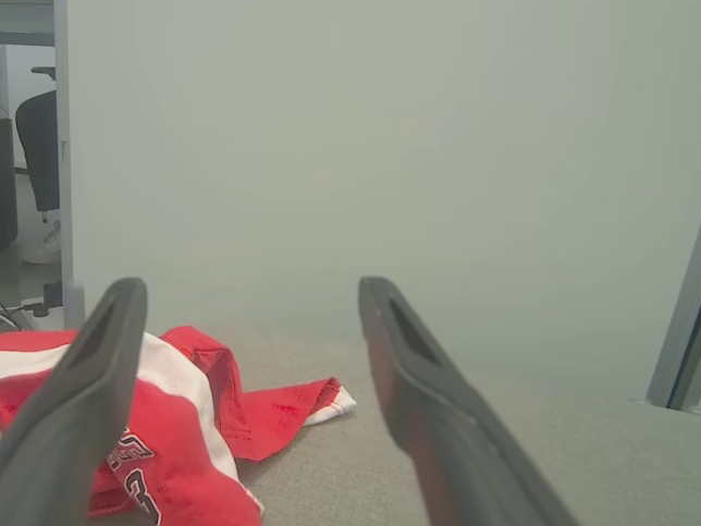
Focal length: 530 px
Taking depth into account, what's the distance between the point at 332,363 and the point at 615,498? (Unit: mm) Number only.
243
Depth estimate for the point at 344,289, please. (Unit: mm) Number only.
852
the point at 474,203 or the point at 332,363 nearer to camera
point at 332,363
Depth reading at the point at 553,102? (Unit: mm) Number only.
738
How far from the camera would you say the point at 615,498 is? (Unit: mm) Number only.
376
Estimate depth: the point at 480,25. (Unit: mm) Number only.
725
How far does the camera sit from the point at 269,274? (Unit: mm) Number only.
869
